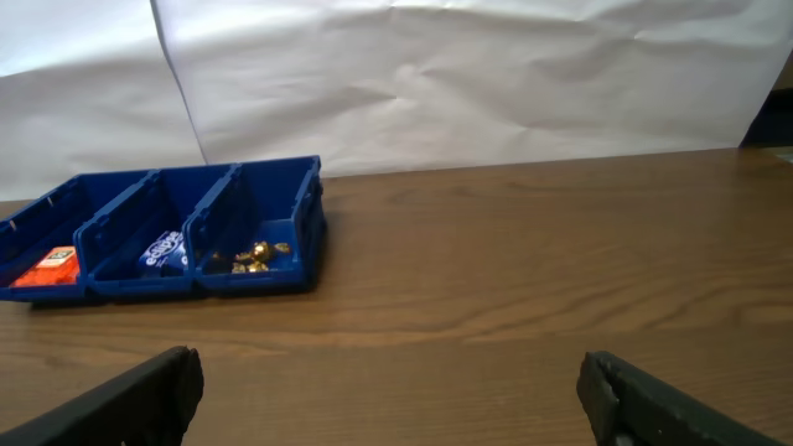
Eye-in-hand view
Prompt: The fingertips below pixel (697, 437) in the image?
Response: no

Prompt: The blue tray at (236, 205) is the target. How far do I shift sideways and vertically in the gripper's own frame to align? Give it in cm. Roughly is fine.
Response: left 18 cm / down 12 cm

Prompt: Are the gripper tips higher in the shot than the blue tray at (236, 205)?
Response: no

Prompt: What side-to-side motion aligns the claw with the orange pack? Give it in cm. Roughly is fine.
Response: left 34 cm

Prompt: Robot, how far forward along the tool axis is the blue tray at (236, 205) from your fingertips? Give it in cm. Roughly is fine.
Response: around 33 cm

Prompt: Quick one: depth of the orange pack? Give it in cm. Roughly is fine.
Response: around 40 cm

